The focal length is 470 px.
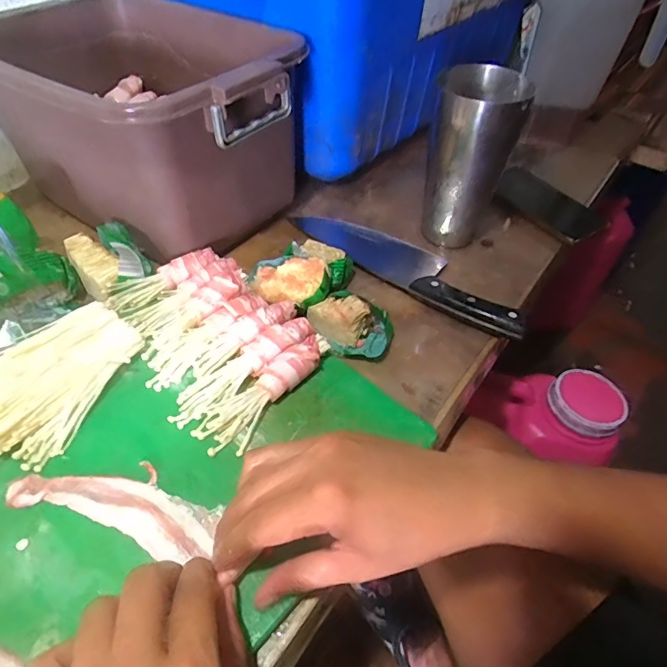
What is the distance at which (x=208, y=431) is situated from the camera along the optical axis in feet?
1.169

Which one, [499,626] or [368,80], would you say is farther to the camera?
[368,80]

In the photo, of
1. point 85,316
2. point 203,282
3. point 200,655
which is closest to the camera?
point 200,655

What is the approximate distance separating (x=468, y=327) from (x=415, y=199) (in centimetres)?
22.7

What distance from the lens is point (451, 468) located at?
0.910ft

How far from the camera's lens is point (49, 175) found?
21.02 inches

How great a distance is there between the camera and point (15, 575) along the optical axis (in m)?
0.291

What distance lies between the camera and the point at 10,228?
1.391 feet

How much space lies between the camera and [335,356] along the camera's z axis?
426mm

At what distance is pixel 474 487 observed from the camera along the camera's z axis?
268mm

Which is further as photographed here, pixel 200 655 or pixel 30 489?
pixel 30 489

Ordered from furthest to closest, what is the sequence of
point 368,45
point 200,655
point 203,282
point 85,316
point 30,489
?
point 368,45 > point 203,282 > point 85,316 > point 30,489 > point 200,655

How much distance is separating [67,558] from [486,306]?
1.280 ft

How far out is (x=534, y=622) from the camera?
0.389m

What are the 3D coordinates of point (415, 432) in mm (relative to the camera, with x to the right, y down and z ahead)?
(64, 78, 366)

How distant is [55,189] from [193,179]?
234mm

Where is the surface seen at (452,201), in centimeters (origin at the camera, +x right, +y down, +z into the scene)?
(12.7, -14.1, 49.6)

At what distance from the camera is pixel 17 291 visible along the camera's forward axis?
42.9cm

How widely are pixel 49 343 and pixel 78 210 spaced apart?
23.3cm

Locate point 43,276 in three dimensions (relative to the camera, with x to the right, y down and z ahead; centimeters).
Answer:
(-26.9, -5.3, 43.2)

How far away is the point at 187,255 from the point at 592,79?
69.4 centimetres

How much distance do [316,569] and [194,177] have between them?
1.137 ft
